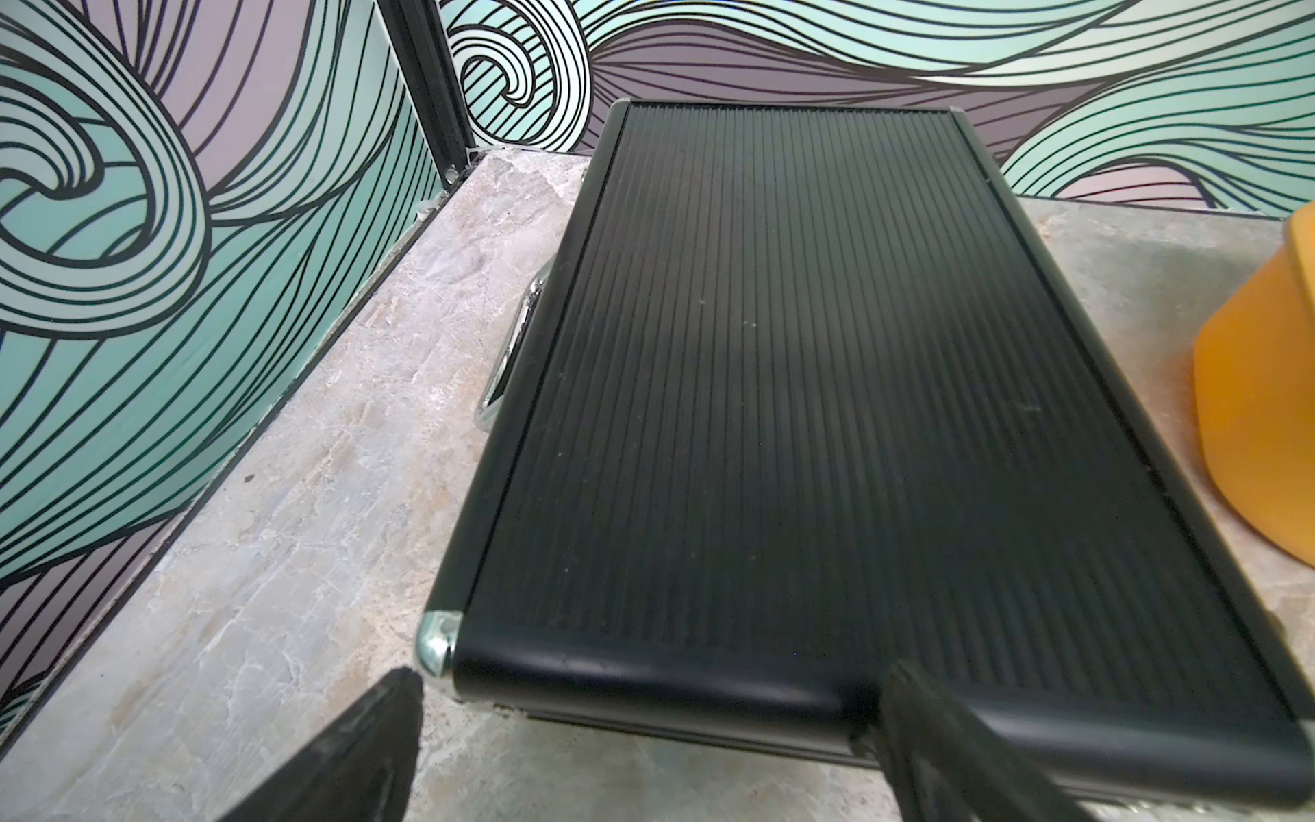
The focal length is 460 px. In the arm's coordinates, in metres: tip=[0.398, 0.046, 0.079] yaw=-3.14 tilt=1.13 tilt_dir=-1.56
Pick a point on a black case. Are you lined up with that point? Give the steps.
Black case: pixel (783, 391)
Where the gripper would land if lowered vertically: (651, 688)
Gap right in the picture ≈ 0.043 m
Gap up in the picture ≈ 0.078 m
Picture right, in the arm's axes = (cos(yaw), sin(yaw)) = (cos(-3.14), sin(-3.14)) = (-1.000, -0.002)
Picture up, in the arm's axes = (-sin(yaw), cos(yaw)) = (0.002, -1.000)
Move = gap right · picture right + gap up · picture up = 0.043 · (-1.000, -0.002) + 0.078 · (0.002, -1.000) = (-0.043, -0.078) m
Target = tip + move = (0.398, 0.046) + (-0.043, -0.078) = (0.355, -0.032) m
Distance to move = √((-0.043)² + (-0.078)²) = 0.089 m
Lined up (within 0.02 m)? 0.089 ≥ 0.02, so no
